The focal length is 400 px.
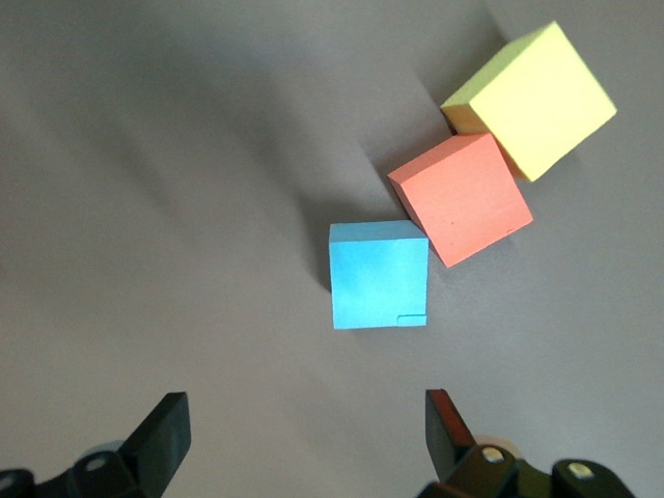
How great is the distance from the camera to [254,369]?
13.22 inches

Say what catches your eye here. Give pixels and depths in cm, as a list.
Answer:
- light blue cube [378,276]: 25.5 cm

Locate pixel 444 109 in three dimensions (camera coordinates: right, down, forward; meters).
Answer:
(0.076, -0.098, 0.277)

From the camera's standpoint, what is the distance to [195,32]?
0.267 metres

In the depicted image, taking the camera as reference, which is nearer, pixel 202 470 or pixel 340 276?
pixel 340 276

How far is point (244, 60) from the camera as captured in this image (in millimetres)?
273

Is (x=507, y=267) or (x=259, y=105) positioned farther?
(x=507, y=267)

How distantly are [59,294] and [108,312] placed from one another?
4.0 centimetres

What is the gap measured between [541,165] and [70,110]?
314 millimetres

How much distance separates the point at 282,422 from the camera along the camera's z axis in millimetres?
350

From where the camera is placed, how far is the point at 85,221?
300mm

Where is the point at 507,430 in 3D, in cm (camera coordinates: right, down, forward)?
(15.5, 16.0, 35.5)

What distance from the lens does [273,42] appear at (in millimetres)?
270

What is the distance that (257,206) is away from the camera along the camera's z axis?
0.299 meters

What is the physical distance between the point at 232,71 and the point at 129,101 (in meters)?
0.076

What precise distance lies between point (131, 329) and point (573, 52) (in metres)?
0.359

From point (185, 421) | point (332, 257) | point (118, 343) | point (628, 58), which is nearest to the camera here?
point (185, 421)

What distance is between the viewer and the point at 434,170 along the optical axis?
23.7 cm
